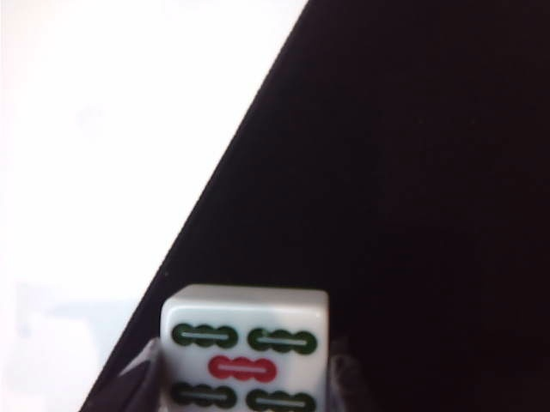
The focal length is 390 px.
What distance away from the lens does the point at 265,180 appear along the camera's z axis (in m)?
0.12

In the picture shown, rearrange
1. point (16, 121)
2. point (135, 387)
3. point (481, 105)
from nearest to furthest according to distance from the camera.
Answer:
point (135, 387), point (481, 105), point (16, 121)

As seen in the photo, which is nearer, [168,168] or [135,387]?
[135,387]

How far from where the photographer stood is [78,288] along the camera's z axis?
129 millimetres

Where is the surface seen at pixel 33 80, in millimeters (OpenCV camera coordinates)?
(-81, -41, 127)

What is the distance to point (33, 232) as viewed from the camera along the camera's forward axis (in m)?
0.13

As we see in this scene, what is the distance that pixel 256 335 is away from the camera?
93mm

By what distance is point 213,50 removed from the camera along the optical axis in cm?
11.9

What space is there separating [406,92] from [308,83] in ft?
0.09

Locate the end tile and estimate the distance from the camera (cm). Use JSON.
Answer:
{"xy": [245, 348], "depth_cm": 9.4}

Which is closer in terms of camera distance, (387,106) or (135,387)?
(135,387)

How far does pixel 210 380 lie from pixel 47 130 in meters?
0.10

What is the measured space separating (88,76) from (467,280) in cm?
13.0

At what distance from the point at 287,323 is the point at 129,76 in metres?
0.09

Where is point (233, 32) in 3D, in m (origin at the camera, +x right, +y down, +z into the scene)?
(-0.015, -0.053, 0.118)

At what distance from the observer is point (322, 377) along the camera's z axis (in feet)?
0.30

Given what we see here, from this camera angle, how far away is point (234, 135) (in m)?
0.12

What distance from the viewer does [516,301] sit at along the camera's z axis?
0.356 ft
